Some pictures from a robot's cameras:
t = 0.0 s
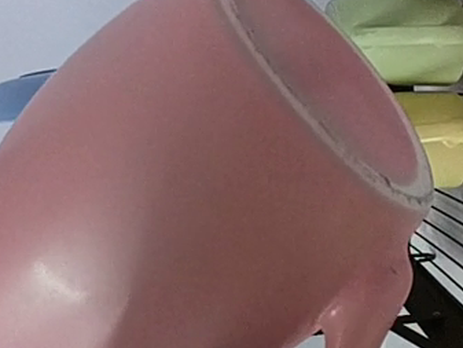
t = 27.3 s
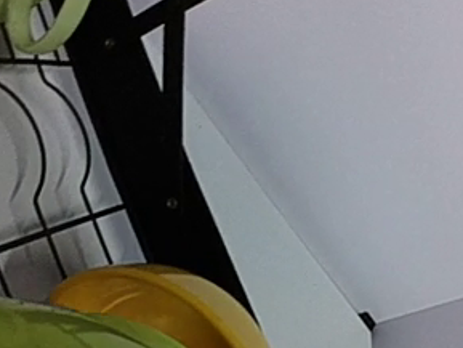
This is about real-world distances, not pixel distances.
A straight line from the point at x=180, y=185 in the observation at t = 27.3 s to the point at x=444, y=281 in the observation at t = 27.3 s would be 46.7 centimeters long.
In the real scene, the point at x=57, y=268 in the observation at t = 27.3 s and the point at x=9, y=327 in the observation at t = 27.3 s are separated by 18.0 centimeters, point to point.
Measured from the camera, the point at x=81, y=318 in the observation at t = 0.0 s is 7.2 centimeters away.
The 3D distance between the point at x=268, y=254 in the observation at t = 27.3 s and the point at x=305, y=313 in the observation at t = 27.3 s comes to 7.4 centimeters.
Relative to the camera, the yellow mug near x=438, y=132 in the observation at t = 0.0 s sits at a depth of 31.5 centimeters.
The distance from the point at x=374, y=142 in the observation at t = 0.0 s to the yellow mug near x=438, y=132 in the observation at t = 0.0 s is 25.4 centimeters.
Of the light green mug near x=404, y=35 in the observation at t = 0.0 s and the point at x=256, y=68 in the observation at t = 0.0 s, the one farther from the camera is the light green mug near x=404, y=35 in the observation at t = 0.0 s.
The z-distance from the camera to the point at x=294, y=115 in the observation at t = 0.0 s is 6.6 centimeters.
